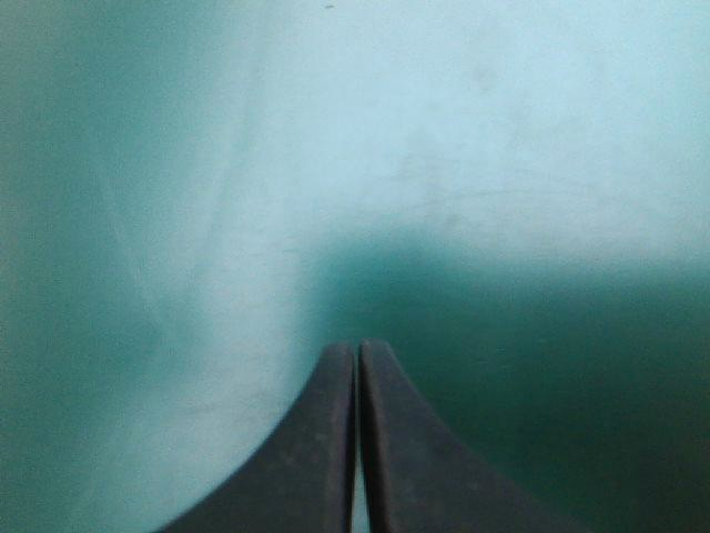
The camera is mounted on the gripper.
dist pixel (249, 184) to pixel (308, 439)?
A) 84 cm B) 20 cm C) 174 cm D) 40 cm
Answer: B
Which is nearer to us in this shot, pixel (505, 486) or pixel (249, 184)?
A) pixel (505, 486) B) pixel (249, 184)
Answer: A
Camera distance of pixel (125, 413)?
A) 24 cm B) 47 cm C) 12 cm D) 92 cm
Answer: A
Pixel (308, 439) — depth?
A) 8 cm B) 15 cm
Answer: A
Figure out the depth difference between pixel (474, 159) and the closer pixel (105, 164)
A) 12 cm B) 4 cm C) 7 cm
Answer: C
